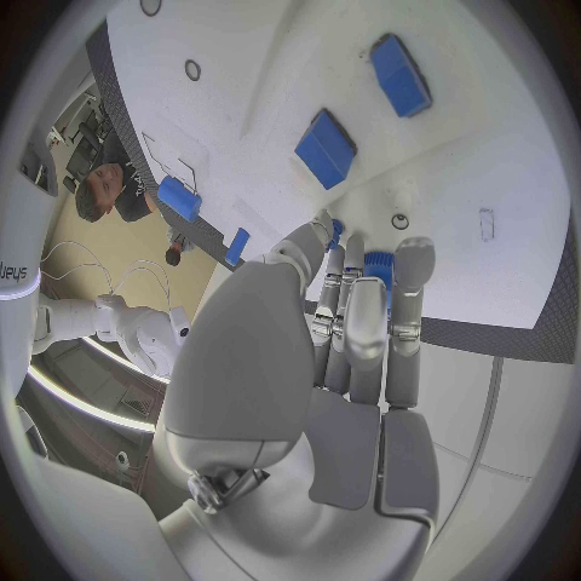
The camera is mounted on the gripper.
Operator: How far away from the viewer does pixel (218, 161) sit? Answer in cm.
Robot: Looks like 12 centimetres.
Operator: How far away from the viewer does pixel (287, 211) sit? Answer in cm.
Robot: Looks like 14 centimetres.
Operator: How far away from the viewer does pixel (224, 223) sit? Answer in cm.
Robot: Looks like 23 centimetres.
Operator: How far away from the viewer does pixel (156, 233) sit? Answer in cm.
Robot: Looks like 190 centimetres.
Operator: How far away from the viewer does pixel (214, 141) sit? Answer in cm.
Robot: Looks like 10 centimetres.
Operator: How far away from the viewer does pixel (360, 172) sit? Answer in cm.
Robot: Looks like 7 centimetres.
